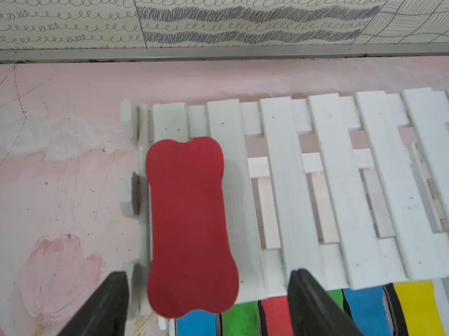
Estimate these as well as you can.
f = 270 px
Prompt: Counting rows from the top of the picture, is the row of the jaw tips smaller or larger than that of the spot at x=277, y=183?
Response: larger

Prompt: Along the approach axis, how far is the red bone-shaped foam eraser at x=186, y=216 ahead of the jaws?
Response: 1.1 in

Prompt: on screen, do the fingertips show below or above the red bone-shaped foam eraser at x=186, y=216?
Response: below

